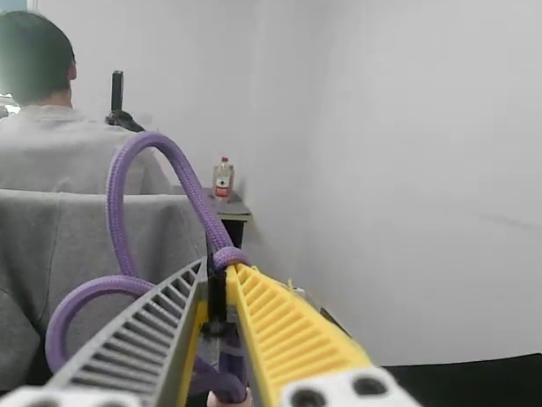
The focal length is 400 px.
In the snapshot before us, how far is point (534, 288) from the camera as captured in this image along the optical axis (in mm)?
763

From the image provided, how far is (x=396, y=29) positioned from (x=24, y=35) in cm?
92.3

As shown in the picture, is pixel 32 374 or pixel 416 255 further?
pixel 416 255

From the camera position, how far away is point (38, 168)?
2.370 feet

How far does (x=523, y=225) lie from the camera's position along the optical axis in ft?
2.577

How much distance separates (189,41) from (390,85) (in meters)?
1.083

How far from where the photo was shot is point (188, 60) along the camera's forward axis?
1.859 m

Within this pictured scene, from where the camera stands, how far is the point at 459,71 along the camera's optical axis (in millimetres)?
926

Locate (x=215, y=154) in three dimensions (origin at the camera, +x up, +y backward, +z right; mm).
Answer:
(250, -2004, -282)

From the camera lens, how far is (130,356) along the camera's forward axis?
0.086 meters

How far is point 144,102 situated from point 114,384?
1936mm

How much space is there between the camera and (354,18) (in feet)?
4.337

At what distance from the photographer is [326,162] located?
1503mm

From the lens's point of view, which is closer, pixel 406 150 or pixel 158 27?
pixel 406 150

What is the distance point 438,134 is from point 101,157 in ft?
2.542

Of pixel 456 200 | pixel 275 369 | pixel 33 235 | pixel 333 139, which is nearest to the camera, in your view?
pixel 275 369

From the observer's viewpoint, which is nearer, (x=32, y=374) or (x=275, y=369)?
(x=275, y=369)

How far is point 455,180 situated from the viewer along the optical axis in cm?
94.0

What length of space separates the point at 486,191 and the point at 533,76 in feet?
0.778

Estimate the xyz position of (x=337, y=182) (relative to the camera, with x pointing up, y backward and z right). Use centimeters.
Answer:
(7.6, -142.9, 23.9)

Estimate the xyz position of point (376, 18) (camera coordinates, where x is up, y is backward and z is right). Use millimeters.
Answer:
(555, -1212, 318)

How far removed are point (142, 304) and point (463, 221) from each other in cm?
94.2

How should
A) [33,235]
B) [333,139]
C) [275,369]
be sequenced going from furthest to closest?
[333,139] > [33,235] > [275,369]
